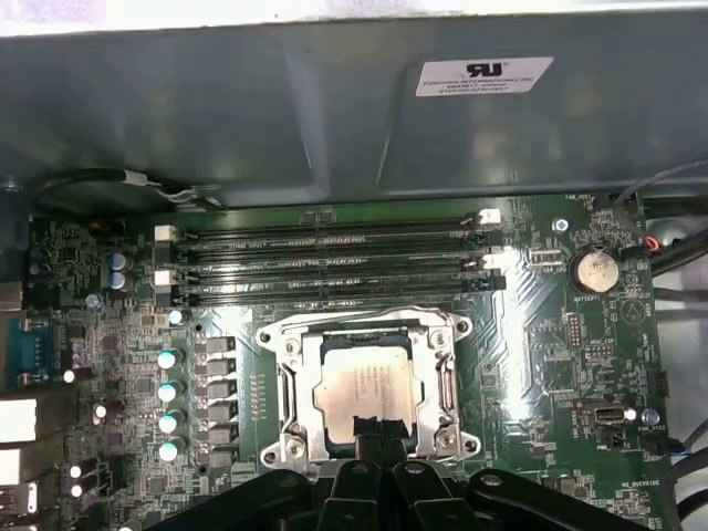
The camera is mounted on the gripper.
Tell me which of the spot at (24, 168) and the spot at (568, 95) is more distant from the lens.
=> the spot at (24, 168)
Distance of the spot at (660, 189) from the lens?
=> about 22.2 cm
Depth estimate for the spot at (100, 219), please.
=> about 20.5 cm
Is the case wall near (277, 123) nearer the camera than the spot at (460, 193), or is it the reverse?
=> the case wall near (277, 123)
